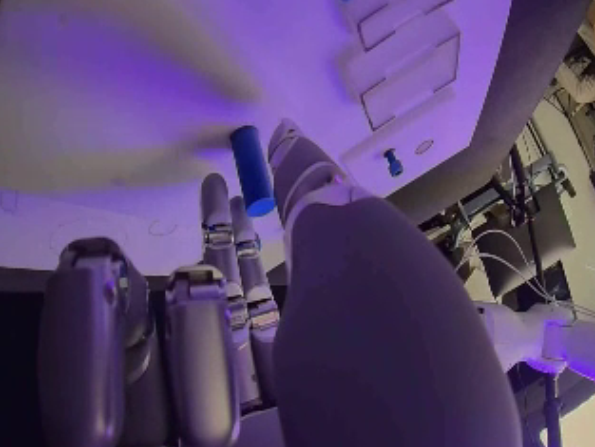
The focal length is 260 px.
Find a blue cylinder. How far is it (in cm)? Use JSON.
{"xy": [248, 145], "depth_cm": 14.1}
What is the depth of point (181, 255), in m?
0.245
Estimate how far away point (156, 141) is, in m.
0.125
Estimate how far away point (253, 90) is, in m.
0.128
